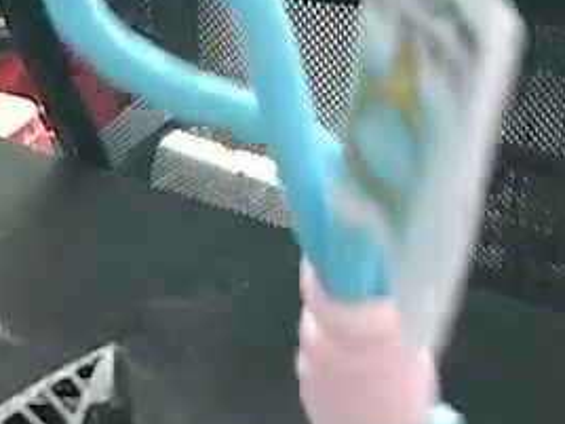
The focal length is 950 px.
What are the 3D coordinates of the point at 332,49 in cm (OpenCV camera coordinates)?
(2.6, -8.7, 51.1)

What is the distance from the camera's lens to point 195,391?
43.3cm

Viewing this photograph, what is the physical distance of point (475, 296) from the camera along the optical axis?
498mm

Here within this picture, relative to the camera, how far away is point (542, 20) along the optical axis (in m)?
0.468

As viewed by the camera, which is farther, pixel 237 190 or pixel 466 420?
pixel 237 190

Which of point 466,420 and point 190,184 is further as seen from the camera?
point 190,184

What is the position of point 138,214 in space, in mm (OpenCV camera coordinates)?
(-86, 1, 562)

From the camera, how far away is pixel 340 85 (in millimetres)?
522

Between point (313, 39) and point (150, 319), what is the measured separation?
172mm

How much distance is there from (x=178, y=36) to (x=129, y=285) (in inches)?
5.95

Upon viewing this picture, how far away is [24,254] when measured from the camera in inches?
20.72

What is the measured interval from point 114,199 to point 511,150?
0.233 meters

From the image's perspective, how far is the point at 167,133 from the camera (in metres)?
0.625

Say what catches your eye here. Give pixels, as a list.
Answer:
- blue lanyard (367, 359)

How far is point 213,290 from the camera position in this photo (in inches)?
19.64

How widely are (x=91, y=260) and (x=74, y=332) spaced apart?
6.3cm

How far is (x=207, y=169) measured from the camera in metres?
0.606
